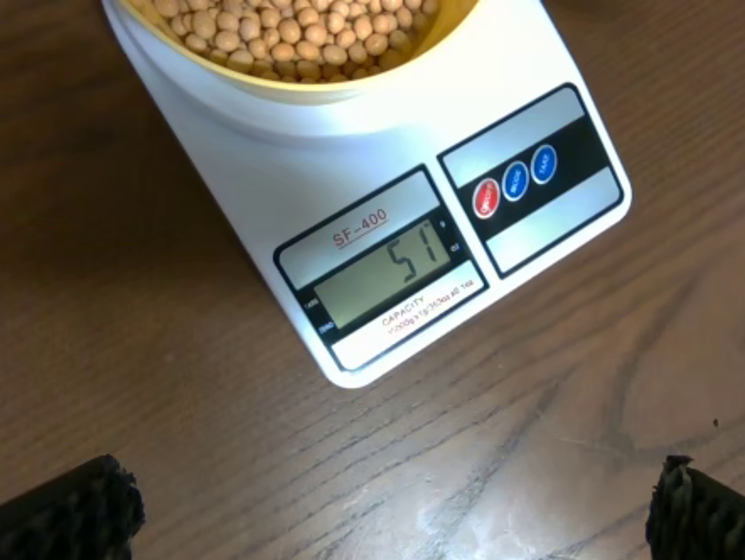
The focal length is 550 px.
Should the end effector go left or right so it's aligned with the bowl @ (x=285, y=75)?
left
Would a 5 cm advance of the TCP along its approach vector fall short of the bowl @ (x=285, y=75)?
yes
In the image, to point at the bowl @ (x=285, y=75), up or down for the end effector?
up
